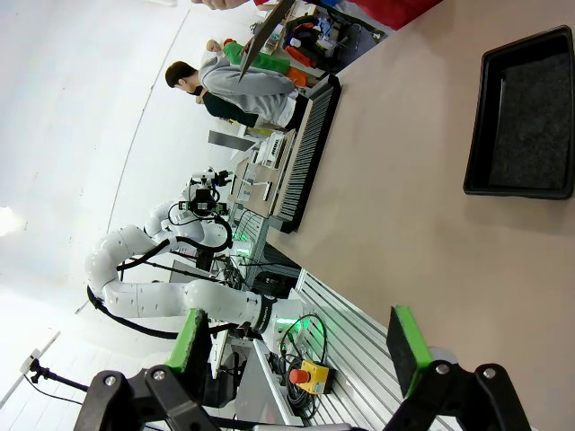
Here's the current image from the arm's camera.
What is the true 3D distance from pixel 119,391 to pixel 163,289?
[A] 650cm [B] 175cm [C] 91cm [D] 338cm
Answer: C
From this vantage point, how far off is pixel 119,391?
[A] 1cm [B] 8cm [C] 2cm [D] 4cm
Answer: B
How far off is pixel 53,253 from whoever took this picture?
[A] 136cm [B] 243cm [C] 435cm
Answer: C
